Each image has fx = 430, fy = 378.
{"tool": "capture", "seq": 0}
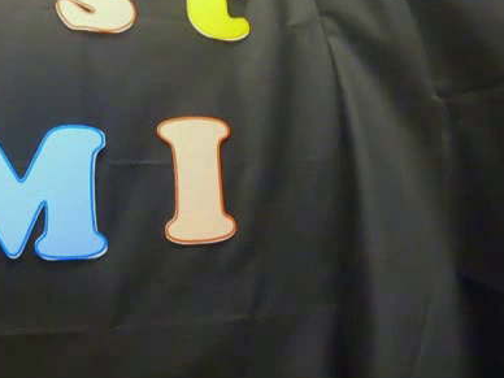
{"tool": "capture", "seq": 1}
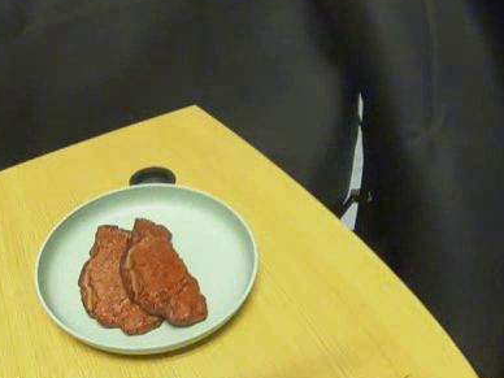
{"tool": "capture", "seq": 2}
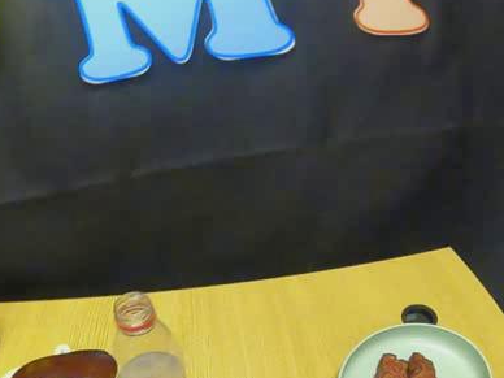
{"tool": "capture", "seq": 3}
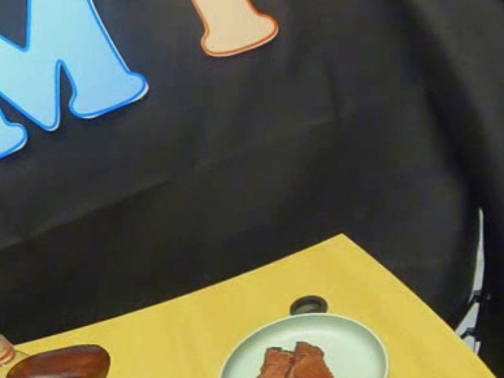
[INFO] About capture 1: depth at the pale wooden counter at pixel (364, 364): 298 mm
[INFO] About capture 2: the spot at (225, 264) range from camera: 747 mm
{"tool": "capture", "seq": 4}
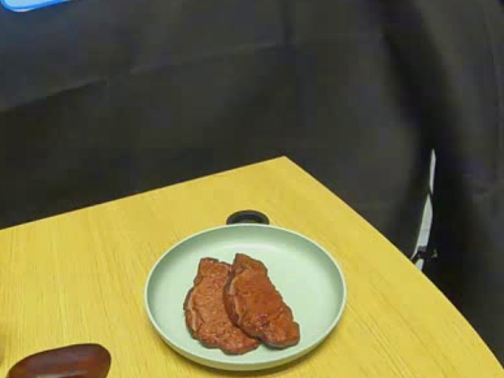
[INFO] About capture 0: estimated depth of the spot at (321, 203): 1075 mm
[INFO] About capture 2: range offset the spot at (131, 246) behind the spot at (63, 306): 105 mm
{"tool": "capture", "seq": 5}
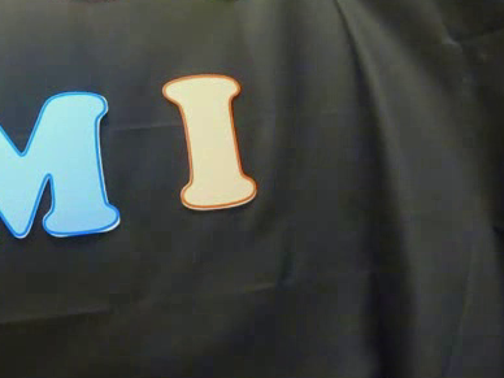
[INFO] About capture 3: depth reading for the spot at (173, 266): 787 mm
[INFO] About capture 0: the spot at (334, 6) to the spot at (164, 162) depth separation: 270 mm
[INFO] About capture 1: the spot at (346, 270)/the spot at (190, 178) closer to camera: the spot at (346, 270)
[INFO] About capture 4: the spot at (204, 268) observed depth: 428 mm
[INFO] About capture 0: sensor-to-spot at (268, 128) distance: 1038 mm
